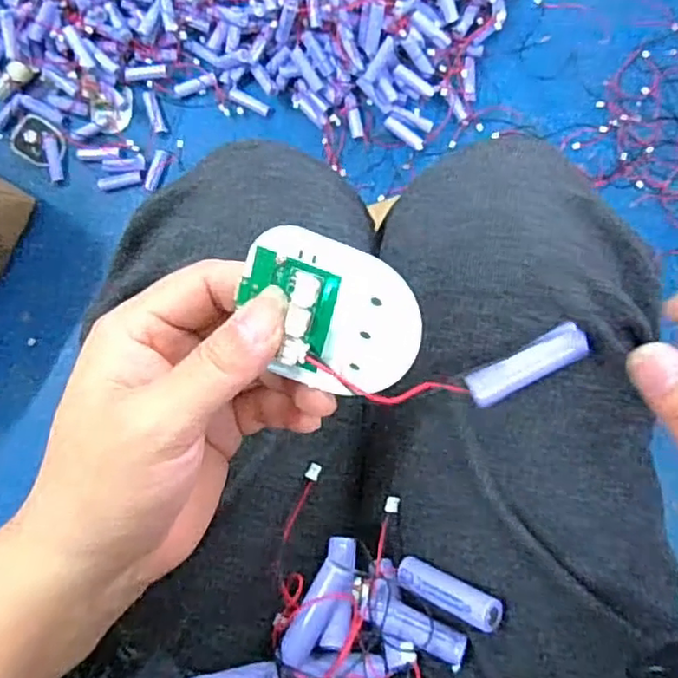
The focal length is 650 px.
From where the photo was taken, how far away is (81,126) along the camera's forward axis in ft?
2.429

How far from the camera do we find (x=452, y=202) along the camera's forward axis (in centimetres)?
28.6

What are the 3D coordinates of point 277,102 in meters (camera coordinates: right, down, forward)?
(-0.071, -0.272, 0.727)

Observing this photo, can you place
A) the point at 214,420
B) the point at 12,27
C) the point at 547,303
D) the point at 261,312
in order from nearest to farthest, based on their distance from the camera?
the point at 261,312
the point at 214,420
the point at 547,303
the point at 12,27

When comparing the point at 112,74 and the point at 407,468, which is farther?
the point at 112,74

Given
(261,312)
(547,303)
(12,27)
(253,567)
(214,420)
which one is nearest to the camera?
(261,312)

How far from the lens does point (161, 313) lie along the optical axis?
20.3 cm

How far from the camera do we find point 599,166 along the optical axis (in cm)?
71.4

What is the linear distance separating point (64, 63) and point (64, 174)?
125 millimetres

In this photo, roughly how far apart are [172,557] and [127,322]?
3.20 inches

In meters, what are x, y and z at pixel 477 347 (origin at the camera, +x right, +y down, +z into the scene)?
(0.059, 0.003, 0.280)

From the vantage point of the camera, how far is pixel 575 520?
285 mm

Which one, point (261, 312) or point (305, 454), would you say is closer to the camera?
point (261, 312)

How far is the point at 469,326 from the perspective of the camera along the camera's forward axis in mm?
281

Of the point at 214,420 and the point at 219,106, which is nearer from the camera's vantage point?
the point at 214,420

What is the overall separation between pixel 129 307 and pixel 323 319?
6.3 cm

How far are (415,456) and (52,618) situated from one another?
168 mm

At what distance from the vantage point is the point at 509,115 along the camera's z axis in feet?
2.345

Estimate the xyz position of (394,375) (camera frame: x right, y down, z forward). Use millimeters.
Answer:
(17, 11, 204)

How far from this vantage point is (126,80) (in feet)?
2.383

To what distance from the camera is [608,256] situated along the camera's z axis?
0.953 ft

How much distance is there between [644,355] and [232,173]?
7.50 inches

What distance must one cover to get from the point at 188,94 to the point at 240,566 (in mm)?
597
